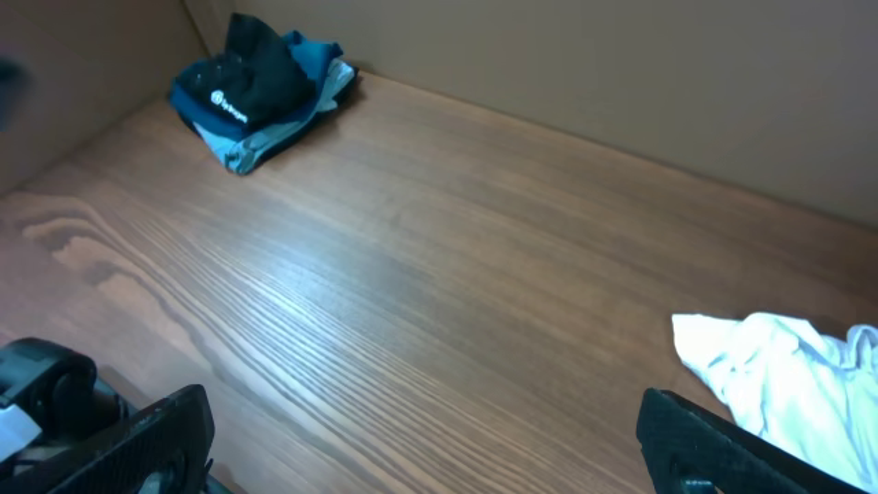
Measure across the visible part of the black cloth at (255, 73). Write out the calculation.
Real size ≈ 17.7 cm
Opposite edges: (219, 115), (284, 42)
Apparent size = √((284 − 219)² + (115 − 42)²) = 98 px
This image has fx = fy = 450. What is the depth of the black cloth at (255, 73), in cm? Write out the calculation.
Distance = focal length × real size / apparent size = 450 × 17.7 / 98 = 81.3 cm
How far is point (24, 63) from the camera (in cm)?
76.2
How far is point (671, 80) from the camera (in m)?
0.64
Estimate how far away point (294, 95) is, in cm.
78.6
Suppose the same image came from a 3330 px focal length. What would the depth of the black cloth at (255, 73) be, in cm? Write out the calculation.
Distance = focal length × real size / apparent size = 3330 × 17.7 / 98 = 601.4 cm
